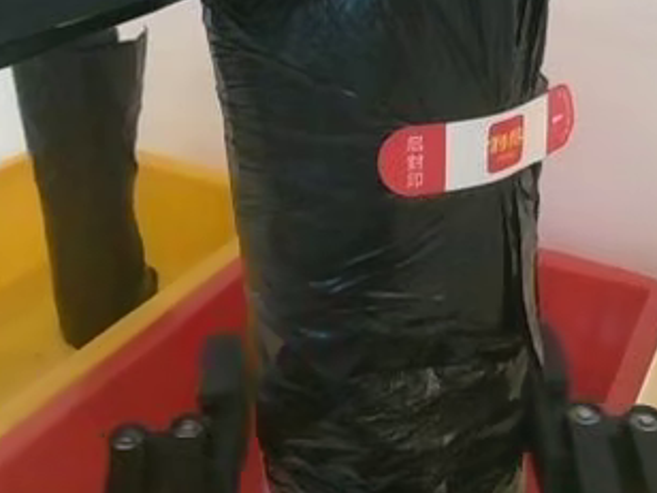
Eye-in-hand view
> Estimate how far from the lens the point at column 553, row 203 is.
40.7 cm
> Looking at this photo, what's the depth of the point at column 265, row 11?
11.2 cm
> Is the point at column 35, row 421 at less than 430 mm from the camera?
Yes
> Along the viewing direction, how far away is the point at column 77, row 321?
41.6 cm
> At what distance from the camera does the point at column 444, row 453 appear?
14.2 cm
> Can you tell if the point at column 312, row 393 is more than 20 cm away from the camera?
No
